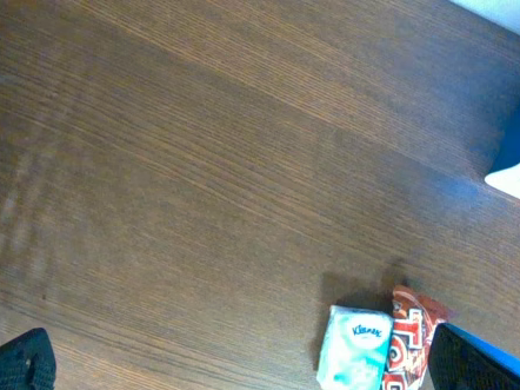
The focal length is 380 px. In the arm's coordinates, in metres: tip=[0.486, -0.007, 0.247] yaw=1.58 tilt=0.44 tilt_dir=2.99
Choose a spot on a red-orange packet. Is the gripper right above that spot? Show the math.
Red-orange packet: pixel (420, 312)
Spot straight below the gripper: (222, 244)
Error right in the picture ≈ 0.174 m
Error up in the picture ≈ -0.057 m
Picture right, in the arm's axes = (cos(yaw), sin(yaw)) = (cos(1.58), sin(1.58)) = (-0.009, 1.000)
Picture up, in the arm's axes = (-sin(yaw), cos(yaw)) = (-1.000, -0.009)
Move = error right × picture right + error up × picture up = 0.174 × (-0.009, 1.000) + (-0.057) × (-1.000, -0.009) = (0.055, 0.175) m
Goal = tip + move = (0.486, -0.007) + (0.055, 0.175) = (0.541, 0.168) m
Length of the move = √(0.055² + 0.175²) = 0.183 m
Lined up (within 0.02 m)? 0.183 ≥ 0.02, so no
